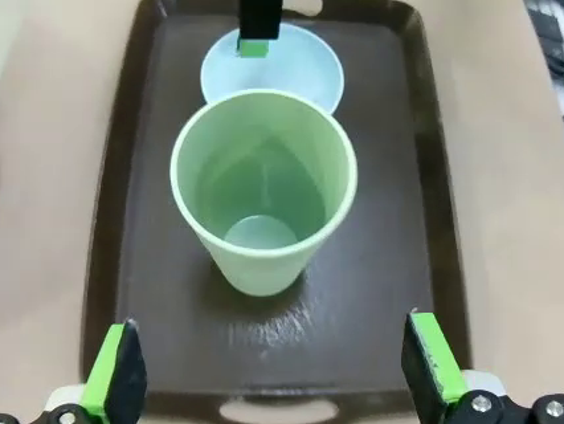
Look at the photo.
From the lens, the spot at pixel column 135, row 137 is about forty centimetres away.
From the lens, the spot at pixel column 303, row 215 is about thirty-three centimetres away.
From the lens, the spot at pixel column 119, row 390 is about eleven centimetres away.
From the lens, the spot at pixel column 290, row 423 is about thirty-three centimetres away.
